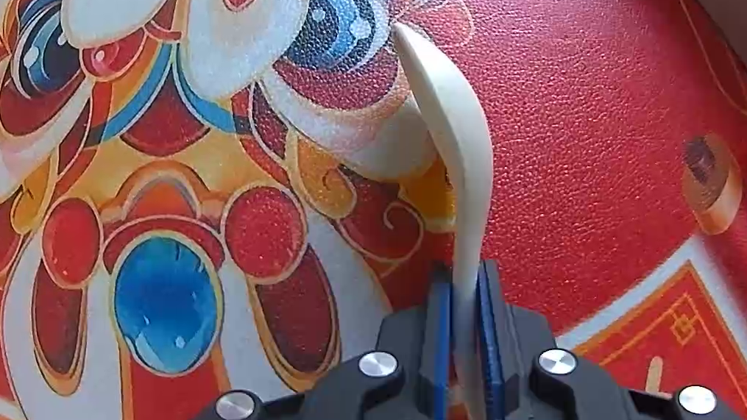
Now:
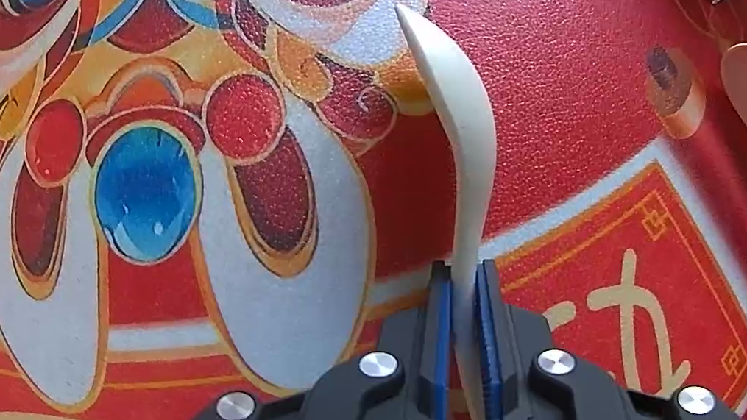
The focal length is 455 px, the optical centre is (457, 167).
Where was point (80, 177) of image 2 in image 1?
[99, 282]
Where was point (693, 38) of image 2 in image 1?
[732, 120]
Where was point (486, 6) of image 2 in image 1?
[519, 105]
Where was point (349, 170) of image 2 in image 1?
[373, 291]
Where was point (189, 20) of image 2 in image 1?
[204, 121]
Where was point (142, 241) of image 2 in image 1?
[164, 353]
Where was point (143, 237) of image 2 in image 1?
[165, 348]
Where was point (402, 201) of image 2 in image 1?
hidden
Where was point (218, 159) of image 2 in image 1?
[238, 276]
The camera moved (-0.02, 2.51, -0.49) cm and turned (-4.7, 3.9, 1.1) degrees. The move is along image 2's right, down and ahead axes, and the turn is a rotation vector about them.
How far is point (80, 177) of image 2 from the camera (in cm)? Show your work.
Match in image 1: (99, 282)
Lens distortion: too large to triangulate
Depth by eye ≈ 9.9 cm
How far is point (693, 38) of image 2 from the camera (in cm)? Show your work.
Match in image 1: (732, 120)
Lens distortion: too large to triangulate
Depth by eye ≈ 21.0 cm
